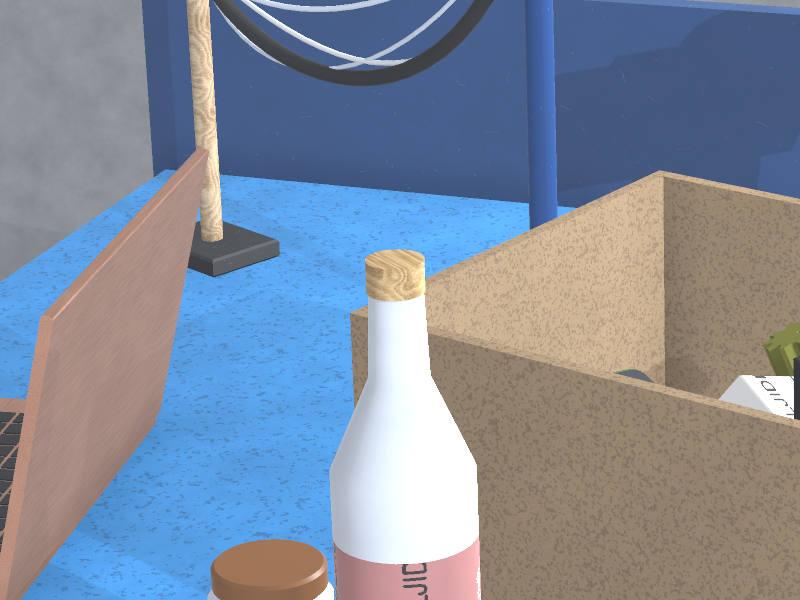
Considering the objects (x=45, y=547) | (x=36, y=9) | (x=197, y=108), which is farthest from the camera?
(x=36, y=9)

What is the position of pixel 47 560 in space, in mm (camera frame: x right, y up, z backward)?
(-221, -163, -1963)

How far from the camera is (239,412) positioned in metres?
2.190

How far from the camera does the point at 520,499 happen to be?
1694 mm

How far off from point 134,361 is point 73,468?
114 mm

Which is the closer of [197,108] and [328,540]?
[328,540]

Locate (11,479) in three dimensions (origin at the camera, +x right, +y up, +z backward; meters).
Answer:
(-0.256, -0.118, -2.062)

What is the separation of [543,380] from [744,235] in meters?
0.299

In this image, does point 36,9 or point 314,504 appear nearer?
point 314,504

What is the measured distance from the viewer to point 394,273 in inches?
61.46

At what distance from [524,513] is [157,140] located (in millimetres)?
1078

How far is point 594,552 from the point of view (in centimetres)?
167.1

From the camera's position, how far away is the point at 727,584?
5.311 feet

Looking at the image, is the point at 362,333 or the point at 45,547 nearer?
the point at 362,333

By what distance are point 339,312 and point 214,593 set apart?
2.185 feet

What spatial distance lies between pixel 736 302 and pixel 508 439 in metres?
0.296

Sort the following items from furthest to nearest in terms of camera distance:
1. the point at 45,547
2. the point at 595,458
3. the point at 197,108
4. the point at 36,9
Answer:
the point at 36,9 > the point at 197,108 > the point at 45,547 > the point at 595,458

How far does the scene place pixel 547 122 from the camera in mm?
2158

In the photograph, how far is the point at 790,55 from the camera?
2.460 metres

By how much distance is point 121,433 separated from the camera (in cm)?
207.4

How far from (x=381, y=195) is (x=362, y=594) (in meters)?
1.047

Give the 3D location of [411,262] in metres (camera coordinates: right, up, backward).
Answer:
(0.006, 0.019, -1.569)

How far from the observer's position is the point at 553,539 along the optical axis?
168.7 centimetres
